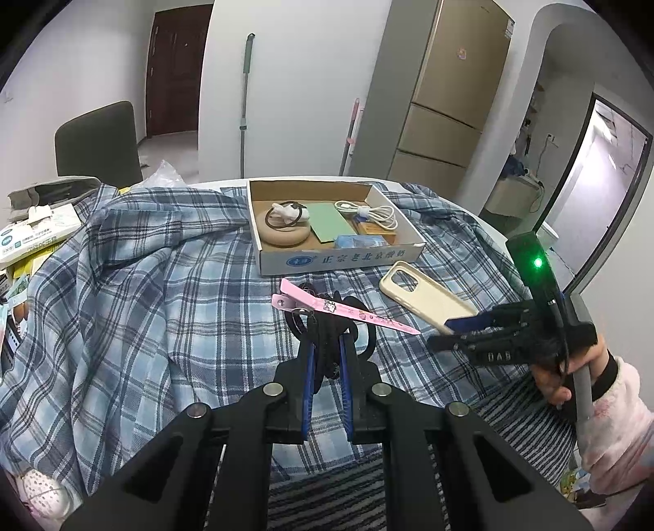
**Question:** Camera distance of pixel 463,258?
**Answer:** Around 0.422m.

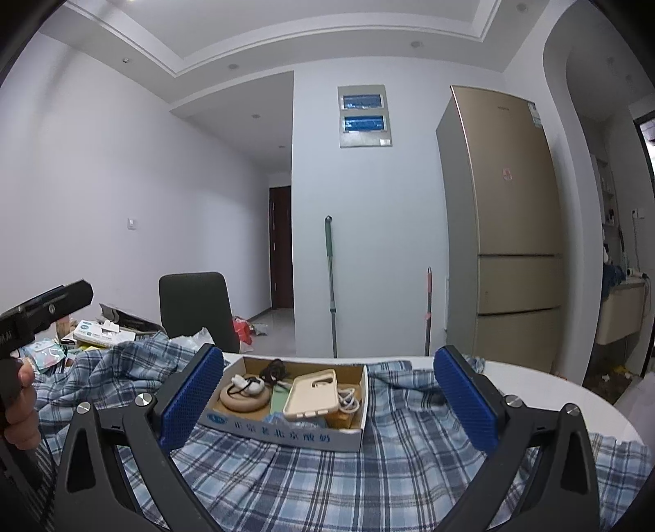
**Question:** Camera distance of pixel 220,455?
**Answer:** Around 0.226m.

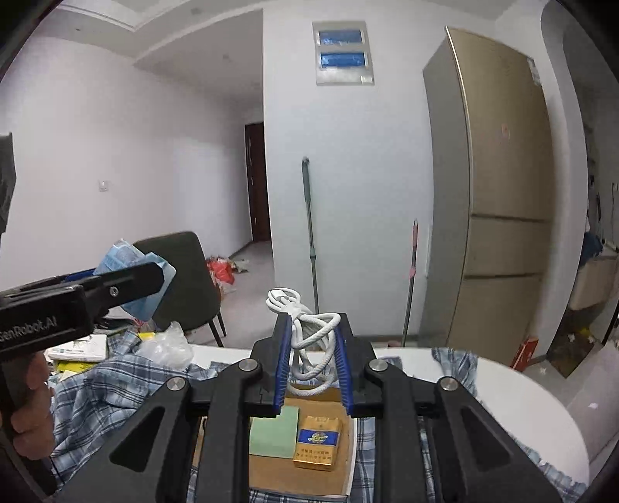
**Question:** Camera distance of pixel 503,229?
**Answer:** Around 0.711m.

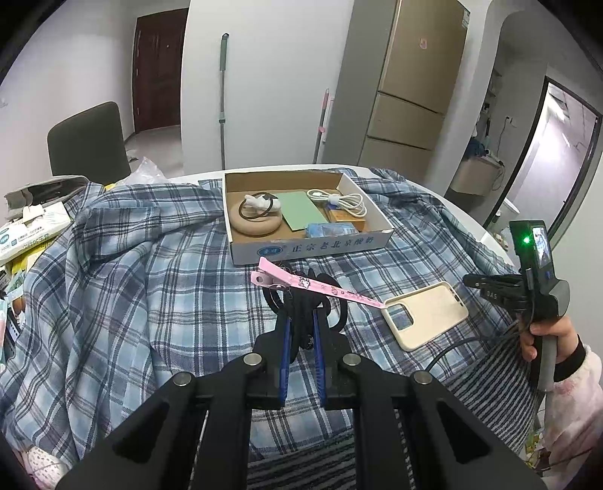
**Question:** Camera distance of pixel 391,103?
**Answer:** Around 0.894m.

